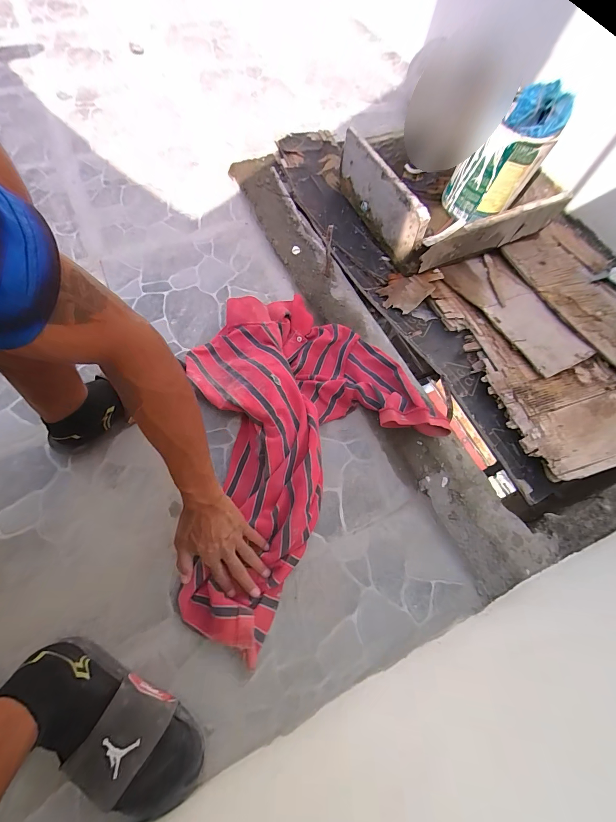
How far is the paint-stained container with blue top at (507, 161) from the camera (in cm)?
71.0
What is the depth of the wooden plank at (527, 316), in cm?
75.6
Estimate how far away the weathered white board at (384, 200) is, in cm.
76.5
